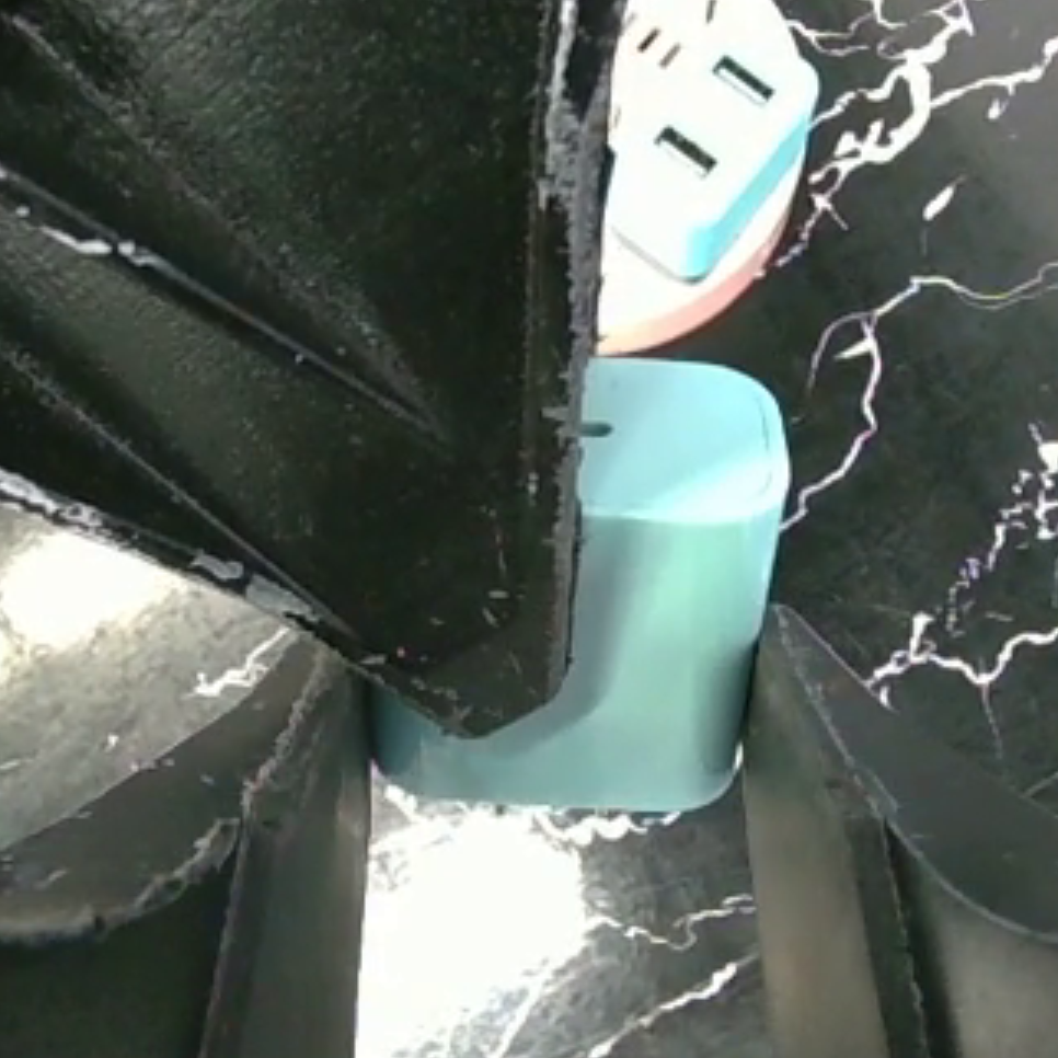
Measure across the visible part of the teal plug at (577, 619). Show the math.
Physical span ~ 4.8 cm
Opposite edges: (542, 802), (629, 360)
Span in pixels = sqrt((629 - 542)**2 + (802 - 360)**2) = 450 px
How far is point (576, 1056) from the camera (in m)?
0.29
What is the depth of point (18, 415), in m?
0.09
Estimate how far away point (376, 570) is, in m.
0.11
